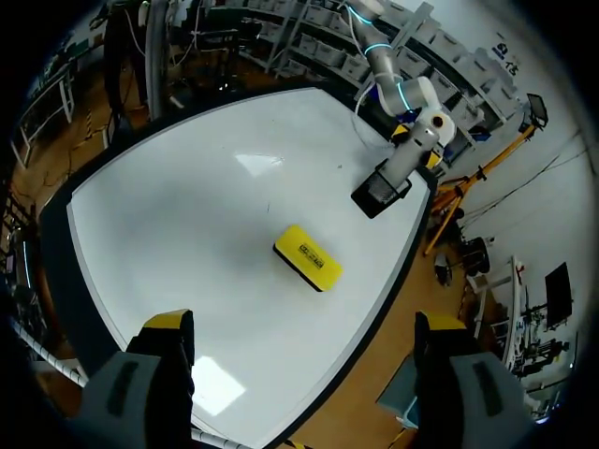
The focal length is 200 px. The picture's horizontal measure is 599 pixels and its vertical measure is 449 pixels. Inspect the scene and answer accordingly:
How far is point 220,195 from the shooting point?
31.2 cm

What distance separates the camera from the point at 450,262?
1.814 metres

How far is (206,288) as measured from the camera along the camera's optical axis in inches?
9.68

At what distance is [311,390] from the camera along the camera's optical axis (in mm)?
228

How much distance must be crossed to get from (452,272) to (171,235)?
7.988ft

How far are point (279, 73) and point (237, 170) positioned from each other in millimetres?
2624

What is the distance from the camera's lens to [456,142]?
1.517 m

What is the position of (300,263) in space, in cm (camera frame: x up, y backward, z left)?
(-5.0, -28.8, 0.5)

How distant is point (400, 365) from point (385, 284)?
128.4 centimetres

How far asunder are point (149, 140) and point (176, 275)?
31.0cm

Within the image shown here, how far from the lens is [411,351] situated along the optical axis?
116.0 cm

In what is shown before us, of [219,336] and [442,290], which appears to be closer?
[219,336]

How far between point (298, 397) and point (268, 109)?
63.3 cm

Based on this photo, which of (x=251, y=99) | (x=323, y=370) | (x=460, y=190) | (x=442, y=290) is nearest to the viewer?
(x=323, y=370)

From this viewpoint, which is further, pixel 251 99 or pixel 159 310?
pixel 251 99

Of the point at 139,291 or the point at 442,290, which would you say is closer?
the point at 139,291

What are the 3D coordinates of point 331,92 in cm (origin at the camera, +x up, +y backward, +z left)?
(56.2, -66.3, -11.2)

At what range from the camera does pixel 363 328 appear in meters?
0.303

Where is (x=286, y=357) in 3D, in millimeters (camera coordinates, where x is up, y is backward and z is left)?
(-188, -243, 26)

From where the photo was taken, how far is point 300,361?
9.69 inches

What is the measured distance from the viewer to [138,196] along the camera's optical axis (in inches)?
9.87

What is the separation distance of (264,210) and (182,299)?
0.198 meters

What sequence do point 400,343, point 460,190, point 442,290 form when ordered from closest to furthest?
1. point 400,343
2. point 460,190
3. point 442,290
